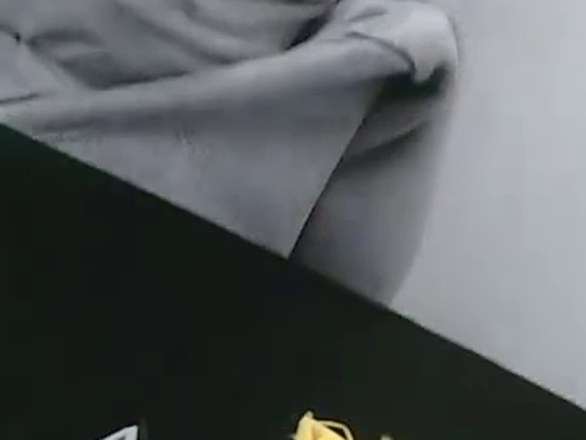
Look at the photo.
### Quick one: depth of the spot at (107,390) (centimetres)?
Roughly 35 centimetres

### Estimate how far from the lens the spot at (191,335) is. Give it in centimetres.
Roughly 41 centimetres

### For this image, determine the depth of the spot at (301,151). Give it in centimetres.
Roughly 52 centimetres

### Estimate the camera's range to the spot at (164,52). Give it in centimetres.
Roughly 45 centimetres

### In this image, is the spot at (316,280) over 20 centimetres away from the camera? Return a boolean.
True

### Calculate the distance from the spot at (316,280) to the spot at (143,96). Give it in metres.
Roughly 0.17 metres

